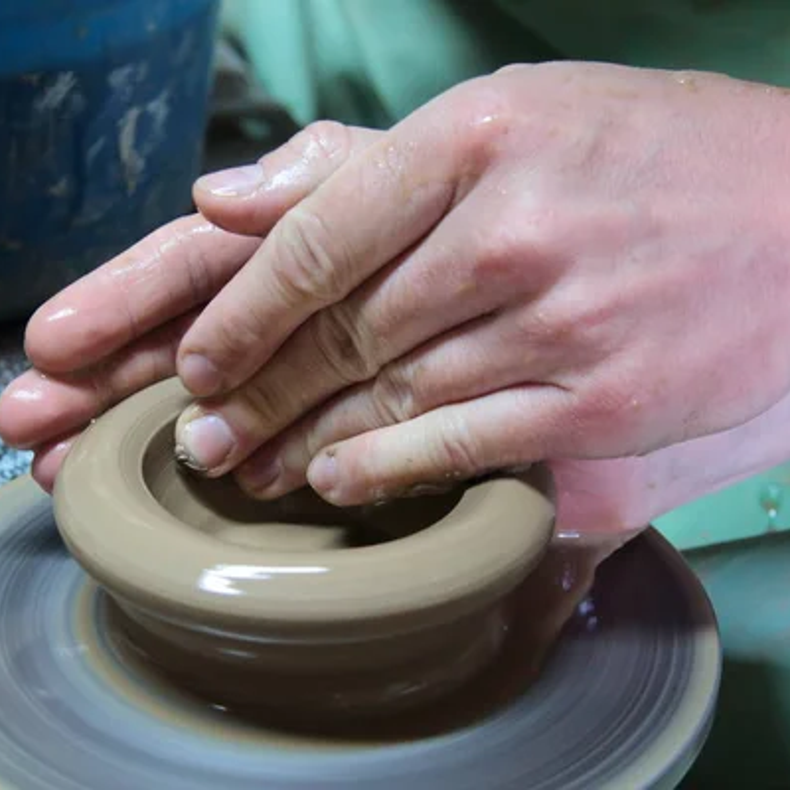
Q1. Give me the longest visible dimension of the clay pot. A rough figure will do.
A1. approximately 0.12 m

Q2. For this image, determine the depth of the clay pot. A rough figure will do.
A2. approximately 0.50 m

